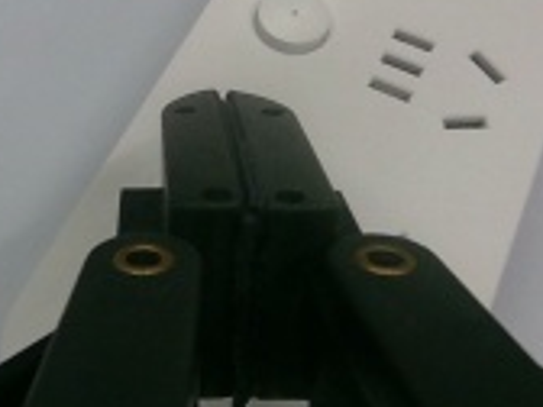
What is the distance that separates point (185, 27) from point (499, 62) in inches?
2.92

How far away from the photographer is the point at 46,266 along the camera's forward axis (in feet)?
0.355

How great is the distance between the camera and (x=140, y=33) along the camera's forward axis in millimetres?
171

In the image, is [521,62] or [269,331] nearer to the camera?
[269,331]

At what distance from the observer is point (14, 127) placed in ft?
0.510

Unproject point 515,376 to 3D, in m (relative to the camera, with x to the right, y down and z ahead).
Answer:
(0.021, 0.015, 0.065)

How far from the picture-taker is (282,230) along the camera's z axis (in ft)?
0.272

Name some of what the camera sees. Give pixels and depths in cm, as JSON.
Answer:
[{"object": "strip", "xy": [441, 8], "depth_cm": 14.3}, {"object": "round button", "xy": [292, 17], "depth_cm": 13.6}]

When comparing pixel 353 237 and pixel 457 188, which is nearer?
pixel 353 237

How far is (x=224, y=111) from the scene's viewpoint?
0.108 m

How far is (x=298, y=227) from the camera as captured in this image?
0.083 meters

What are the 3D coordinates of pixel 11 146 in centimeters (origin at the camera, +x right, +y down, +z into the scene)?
(-5.9, -1.3, 15.3)

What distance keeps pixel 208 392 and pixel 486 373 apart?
0.036 m

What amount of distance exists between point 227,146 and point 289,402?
3.5 centimetres

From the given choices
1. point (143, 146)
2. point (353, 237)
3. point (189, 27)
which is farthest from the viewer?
point (189, 27)

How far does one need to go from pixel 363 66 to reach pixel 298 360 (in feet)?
0.218

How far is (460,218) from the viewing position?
12.3cm

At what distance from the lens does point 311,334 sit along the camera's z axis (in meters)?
0.086
